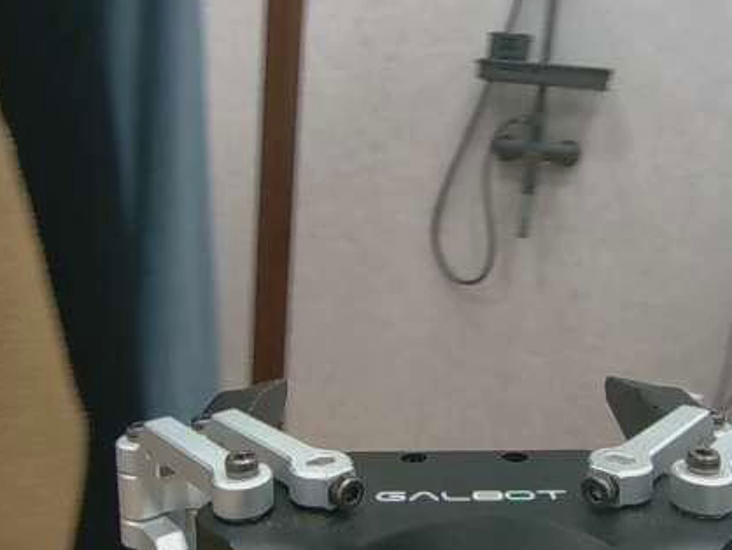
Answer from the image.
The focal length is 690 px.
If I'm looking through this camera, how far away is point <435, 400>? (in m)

around 1.737 m

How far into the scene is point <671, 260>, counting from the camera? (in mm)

around 1498 mm

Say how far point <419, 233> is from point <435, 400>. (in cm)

around 42.0 cm

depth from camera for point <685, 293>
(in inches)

around 59.2 in

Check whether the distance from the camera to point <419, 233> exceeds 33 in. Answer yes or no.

yes

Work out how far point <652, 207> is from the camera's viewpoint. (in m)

around 1.487 m

